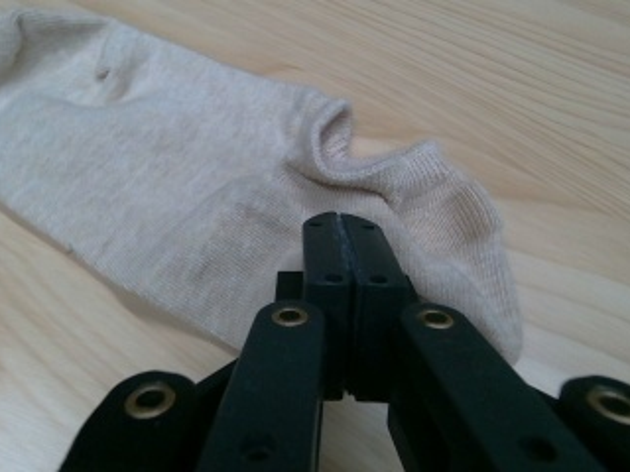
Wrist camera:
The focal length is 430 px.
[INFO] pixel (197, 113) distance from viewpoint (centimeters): 12.1
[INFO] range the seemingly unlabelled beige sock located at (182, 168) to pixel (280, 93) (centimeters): 4.0
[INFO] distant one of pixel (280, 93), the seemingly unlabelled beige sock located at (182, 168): pixel (280, 93)
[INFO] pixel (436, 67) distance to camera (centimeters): 15.7
